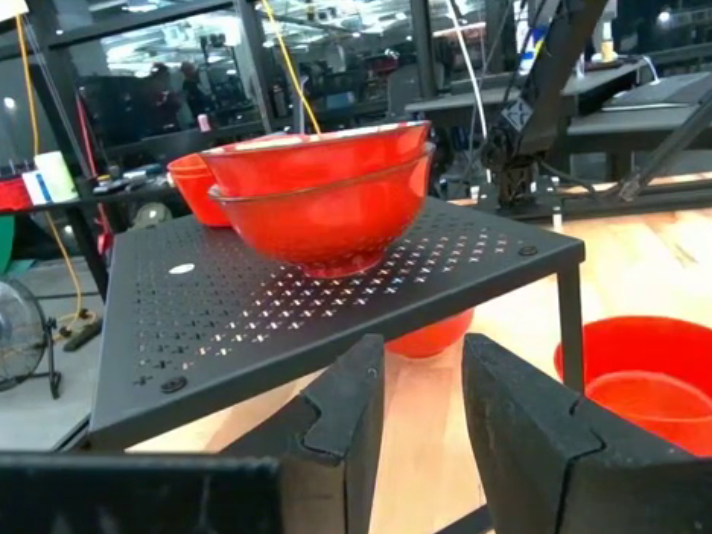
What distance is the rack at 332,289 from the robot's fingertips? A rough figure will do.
14 cm
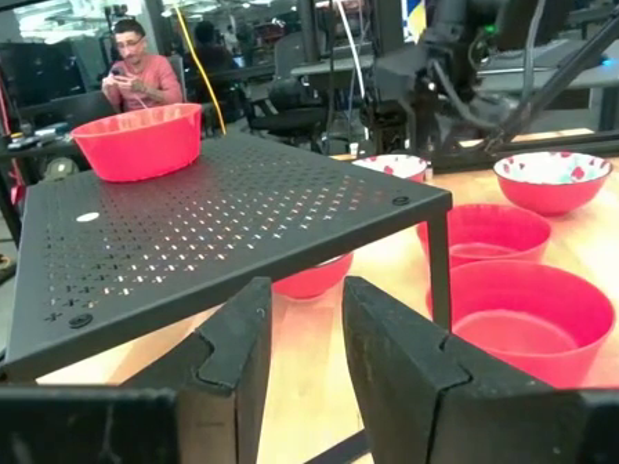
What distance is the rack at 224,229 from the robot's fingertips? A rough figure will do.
15 cm
